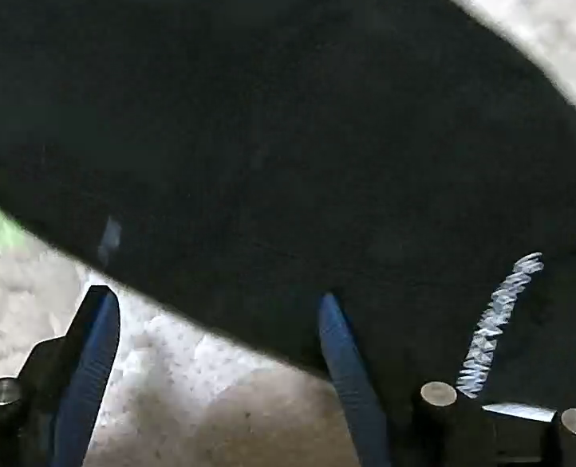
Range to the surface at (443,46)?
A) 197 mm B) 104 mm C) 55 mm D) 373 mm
A) 197 mm
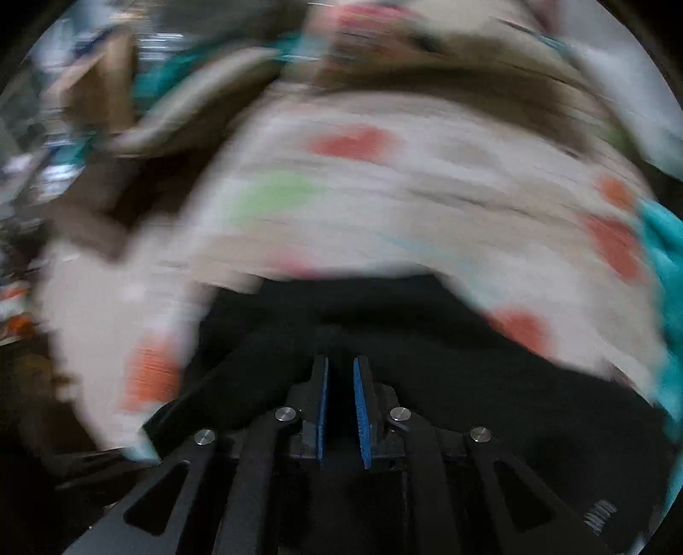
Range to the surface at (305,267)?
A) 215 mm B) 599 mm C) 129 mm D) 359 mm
A) 215 mm
